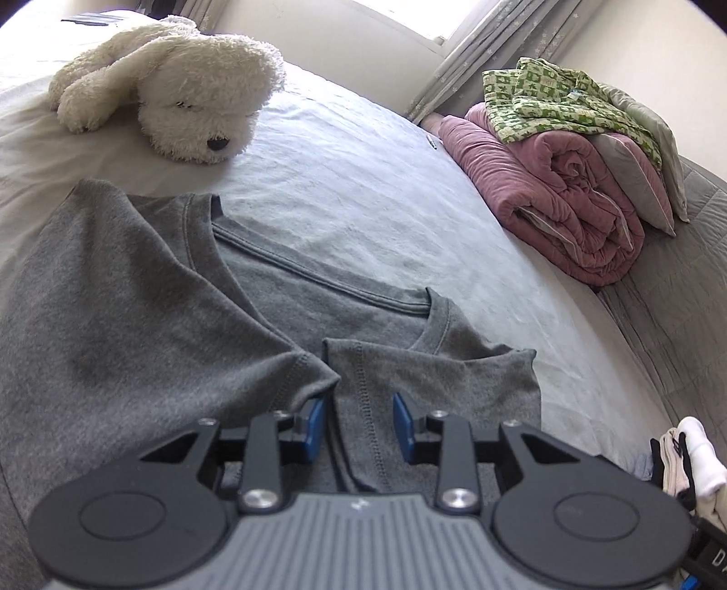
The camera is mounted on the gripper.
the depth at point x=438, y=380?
Maybe 21 centimeters.
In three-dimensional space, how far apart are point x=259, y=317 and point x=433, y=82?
That's roughly 214 centimeters.
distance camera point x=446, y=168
Depth: 76 centimeters.
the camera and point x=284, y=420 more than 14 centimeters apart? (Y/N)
N
